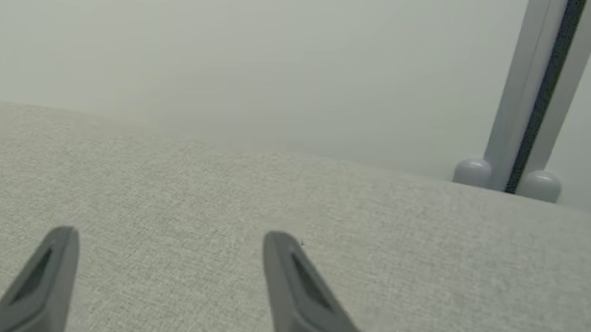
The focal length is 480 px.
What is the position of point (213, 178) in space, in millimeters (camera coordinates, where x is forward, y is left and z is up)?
(350, 61, -9)

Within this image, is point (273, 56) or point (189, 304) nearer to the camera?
point (189, 304)

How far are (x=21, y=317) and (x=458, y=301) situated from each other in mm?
223

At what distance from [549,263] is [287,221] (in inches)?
5.62

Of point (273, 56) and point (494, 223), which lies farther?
point (273, 56)

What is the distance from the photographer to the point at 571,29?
560 millimetres

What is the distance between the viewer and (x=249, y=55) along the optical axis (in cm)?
68.6

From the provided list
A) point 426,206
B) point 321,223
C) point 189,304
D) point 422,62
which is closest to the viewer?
point 189,304

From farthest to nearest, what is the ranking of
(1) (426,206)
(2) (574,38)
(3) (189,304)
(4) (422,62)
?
(4) (422,62) > (2) (574,38) > (1) (426,206) > (3) (189,304)

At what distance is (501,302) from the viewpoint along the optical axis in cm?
25.2

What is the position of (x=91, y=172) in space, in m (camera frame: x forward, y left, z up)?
(0.350, 0.160, -0.003)

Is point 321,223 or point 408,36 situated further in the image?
point 408,36

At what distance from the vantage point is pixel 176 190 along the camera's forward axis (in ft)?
1.08

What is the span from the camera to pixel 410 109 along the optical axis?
64.1 centimetres

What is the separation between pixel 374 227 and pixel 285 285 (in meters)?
0.22

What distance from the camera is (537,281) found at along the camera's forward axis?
271 mm

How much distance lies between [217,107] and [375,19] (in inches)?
10.49

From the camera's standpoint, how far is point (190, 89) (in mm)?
754

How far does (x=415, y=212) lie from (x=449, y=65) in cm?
32.2

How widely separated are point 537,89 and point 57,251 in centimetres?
59.9

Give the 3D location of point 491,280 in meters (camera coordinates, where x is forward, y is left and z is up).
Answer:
(0.268, -0.099, -0.060)

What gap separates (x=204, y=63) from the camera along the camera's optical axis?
0.72 metres

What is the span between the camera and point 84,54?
2.640 feet
